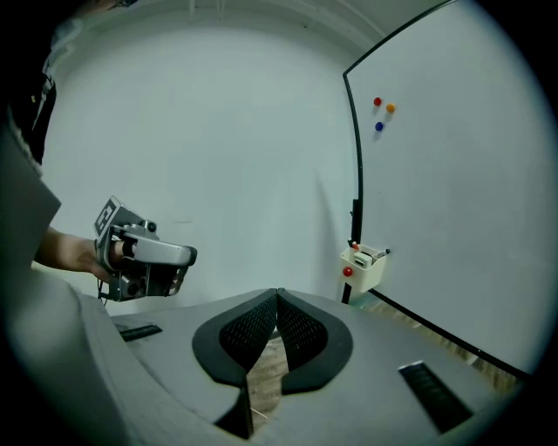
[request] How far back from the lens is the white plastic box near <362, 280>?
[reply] approximately 32cm
